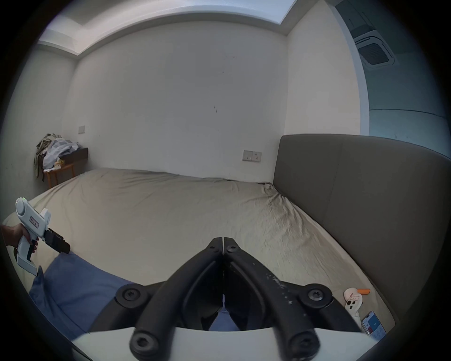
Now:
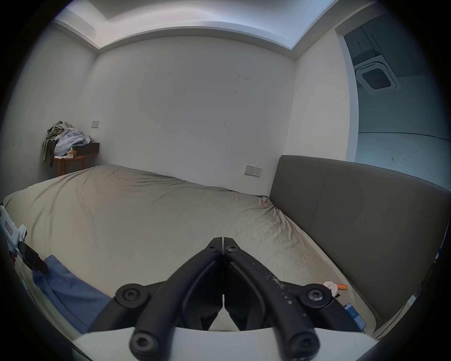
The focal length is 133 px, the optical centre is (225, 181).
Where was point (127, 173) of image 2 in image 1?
[116, 175]
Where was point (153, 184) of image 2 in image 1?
[142, 183]
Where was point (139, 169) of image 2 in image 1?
[129, 169]
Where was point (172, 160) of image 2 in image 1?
[162, 154]
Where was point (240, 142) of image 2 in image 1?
[234, 125]
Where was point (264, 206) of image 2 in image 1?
[268, 195]
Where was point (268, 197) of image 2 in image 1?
[271, 184]
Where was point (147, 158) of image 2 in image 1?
[136, 155]
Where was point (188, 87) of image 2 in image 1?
[170, 74]
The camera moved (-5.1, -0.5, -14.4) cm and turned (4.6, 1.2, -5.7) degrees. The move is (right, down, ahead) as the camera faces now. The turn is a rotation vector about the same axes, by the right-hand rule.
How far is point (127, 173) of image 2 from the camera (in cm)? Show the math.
In image 1: (116, 175)
Lens distortion: too large to triangulate
Depth ≈ 110.5 cm
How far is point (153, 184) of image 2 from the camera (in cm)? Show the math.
In image 1: (142, 183)
Lens distortion: too large to triangulate
Depth ≈ 101.8 cm
